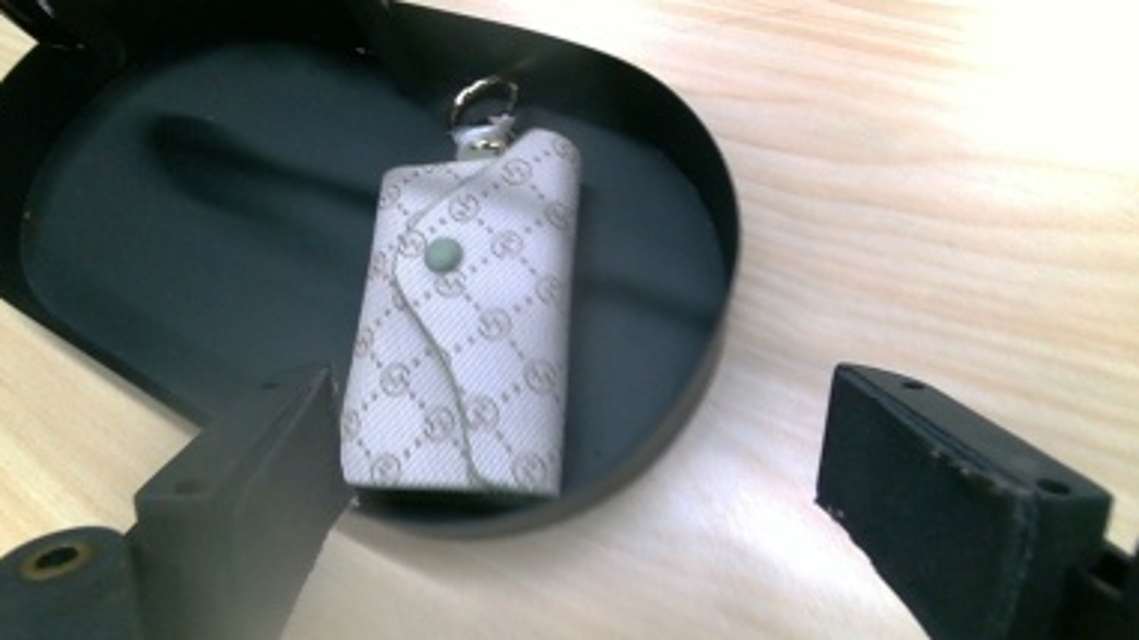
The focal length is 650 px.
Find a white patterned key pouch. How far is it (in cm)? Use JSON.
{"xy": [455, 399], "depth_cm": 16.8}
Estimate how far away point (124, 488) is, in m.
0.206
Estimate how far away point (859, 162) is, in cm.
19.6
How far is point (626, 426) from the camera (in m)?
0.177
